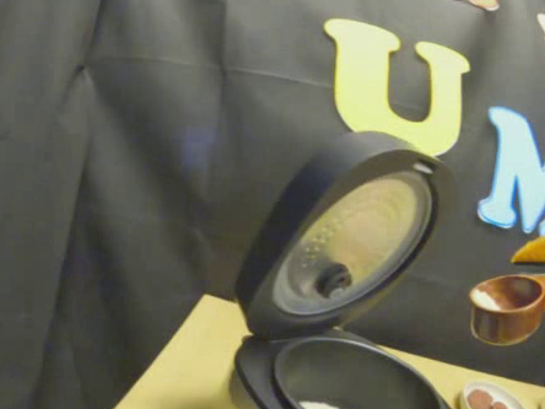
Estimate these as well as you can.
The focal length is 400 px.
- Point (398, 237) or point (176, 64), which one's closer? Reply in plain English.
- I'd say point (398, 237).
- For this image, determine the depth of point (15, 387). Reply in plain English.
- Estimated at 61.9 centimetres.
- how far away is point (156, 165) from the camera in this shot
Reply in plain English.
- 84.1 centimetres, roughly.
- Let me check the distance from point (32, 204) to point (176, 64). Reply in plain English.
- About 46.6 centimetres, straight-line.
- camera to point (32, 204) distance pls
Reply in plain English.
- I'd say 65.6 centimetres.
